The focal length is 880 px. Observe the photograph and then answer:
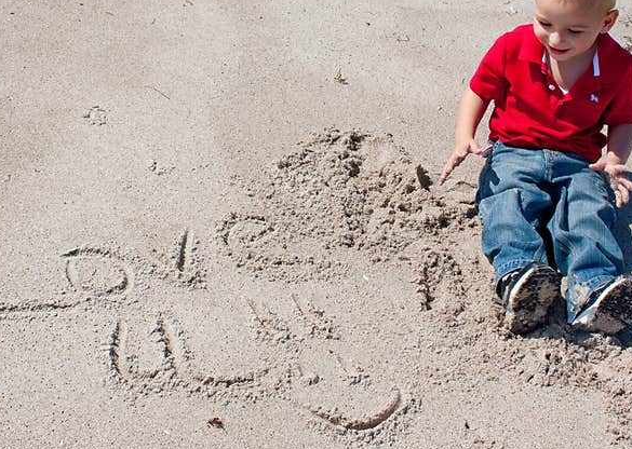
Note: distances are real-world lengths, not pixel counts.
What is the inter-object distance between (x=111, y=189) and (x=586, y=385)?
1.70 meters

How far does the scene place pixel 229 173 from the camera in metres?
3.23

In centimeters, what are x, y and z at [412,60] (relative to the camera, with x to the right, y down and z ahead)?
(43, -73, 394)

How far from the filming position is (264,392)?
8.32 feet

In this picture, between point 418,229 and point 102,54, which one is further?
point 102,54

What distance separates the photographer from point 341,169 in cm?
319

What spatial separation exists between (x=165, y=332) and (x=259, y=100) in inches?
49.9

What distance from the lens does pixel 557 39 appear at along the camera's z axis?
9.33 ft

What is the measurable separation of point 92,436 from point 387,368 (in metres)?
0.87

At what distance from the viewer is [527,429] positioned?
2.52 m

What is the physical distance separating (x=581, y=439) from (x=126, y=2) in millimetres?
2747

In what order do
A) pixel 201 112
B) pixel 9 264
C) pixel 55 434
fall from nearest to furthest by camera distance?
1. pixel 55 434
2. pixel 9 264
3. pixel 201 112

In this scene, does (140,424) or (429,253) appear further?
(429,253)

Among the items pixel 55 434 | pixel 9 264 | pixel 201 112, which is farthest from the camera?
pixel 201 112

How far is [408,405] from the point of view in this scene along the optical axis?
2.54 metres

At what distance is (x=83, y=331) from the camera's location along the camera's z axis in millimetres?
2620

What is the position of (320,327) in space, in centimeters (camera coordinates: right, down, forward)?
(1, 32, 273)

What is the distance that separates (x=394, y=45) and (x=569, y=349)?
6.01 feet

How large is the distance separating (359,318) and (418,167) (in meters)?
0.75

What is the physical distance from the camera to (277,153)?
3.33 metres

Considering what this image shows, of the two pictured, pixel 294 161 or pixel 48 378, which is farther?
pixel 294 161

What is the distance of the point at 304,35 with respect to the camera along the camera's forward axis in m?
3.98

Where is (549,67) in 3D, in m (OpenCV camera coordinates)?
(0.81, -0.54, 3.06)
